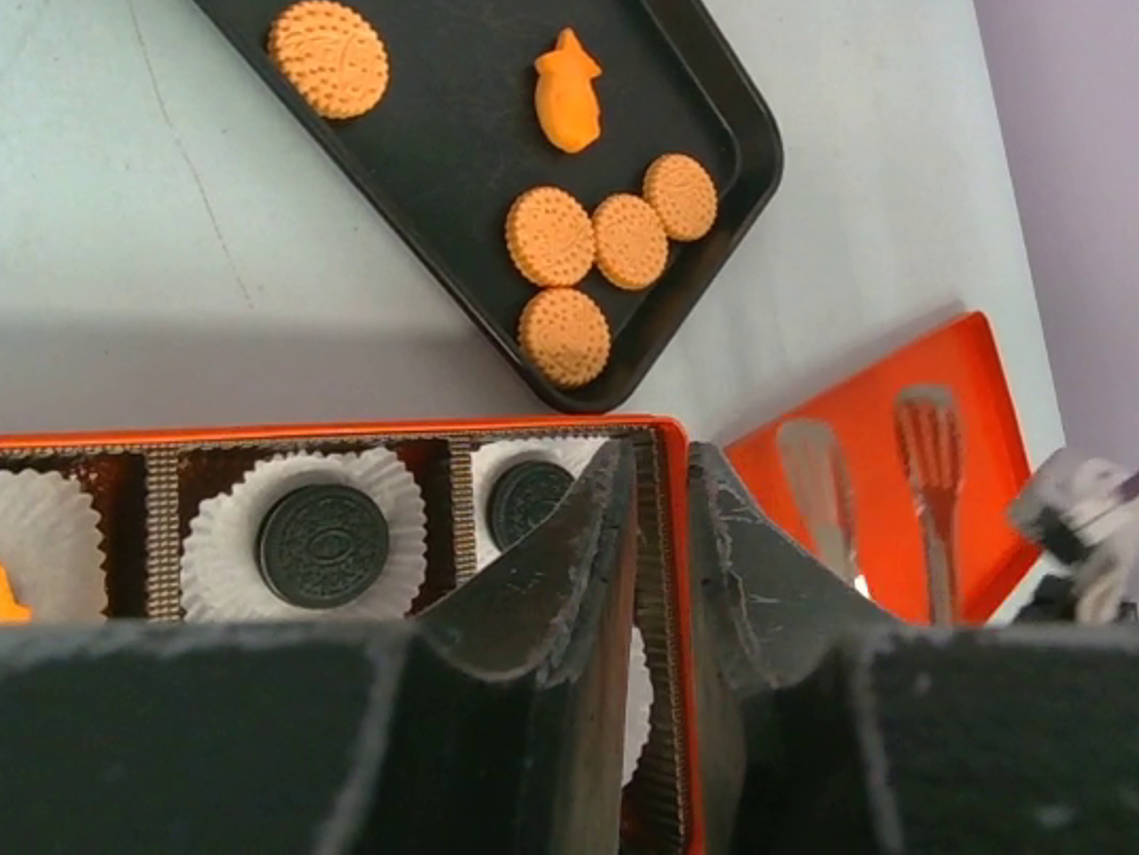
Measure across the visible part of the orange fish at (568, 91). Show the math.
Actual span ≈ 6.4 cm
Edges: (568, 28), (568, 151)
Span in pixels = 151 − 28 = 123 px
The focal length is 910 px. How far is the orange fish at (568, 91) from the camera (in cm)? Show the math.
Depth = focal length × actual span ÷ span in pixels = 910 × 6.4 ÷ 123 = 47.3 cm
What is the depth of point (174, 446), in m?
0.28
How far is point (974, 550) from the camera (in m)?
0.67
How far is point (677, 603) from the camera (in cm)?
41.1
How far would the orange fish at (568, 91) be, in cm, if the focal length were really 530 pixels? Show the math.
Depth = focal length × actual span ÷ span in pixels = 530 × 6.4 ÷ 123 = 27.6 cm
